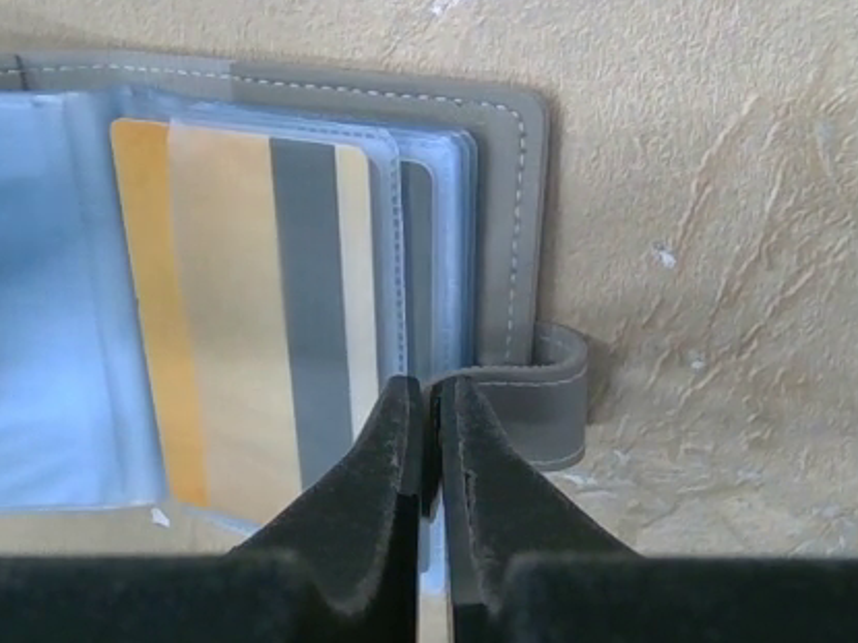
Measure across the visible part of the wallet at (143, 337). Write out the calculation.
Physical span ≈ 9.7 cm
Edge pixels: (138, 52), (147, 502)
Span in pixels = √((147 − 138)² + (502 − 52)²) = 450 px
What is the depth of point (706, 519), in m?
0.165
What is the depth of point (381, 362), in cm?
16.1
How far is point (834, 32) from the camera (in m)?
0.125
